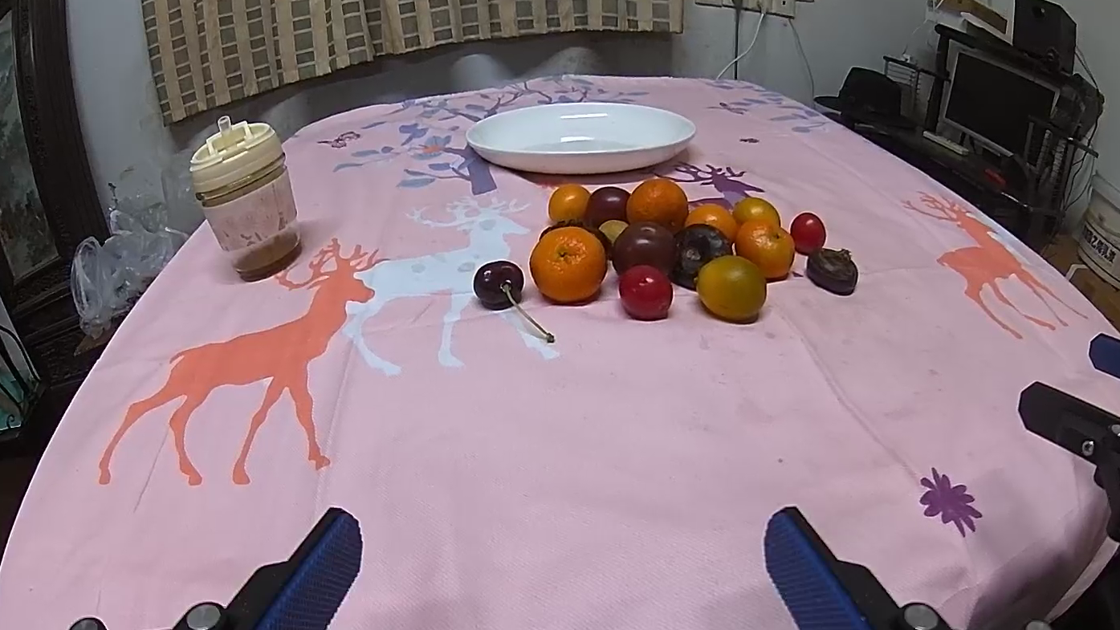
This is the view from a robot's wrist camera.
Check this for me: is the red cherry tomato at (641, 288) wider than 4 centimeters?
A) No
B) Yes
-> A)
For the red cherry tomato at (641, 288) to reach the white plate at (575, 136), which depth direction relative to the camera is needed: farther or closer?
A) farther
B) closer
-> A)
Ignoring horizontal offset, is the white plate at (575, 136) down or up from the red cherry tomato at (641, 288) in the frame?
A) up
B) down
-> A)
